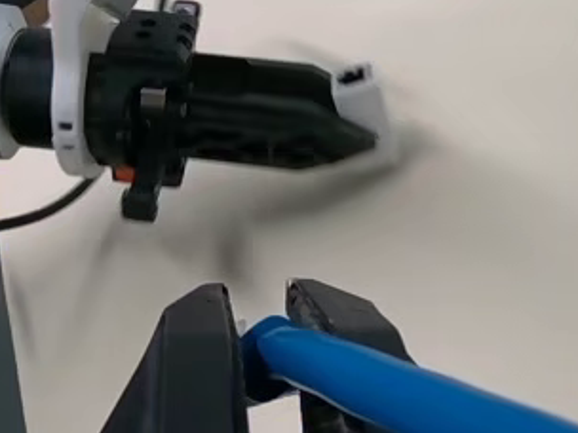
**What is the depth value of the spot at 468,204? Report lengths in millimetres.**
About 276 mm

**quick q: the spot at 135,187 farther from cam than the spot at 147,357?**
Yes

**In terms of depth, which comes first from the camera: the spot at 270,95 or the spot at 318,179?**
The spot at 270,95

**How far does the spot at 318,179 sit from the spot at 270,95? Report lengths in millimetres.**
About 56 mm

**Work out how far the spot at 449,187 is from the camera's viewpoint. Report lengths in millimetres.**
About 286 mm

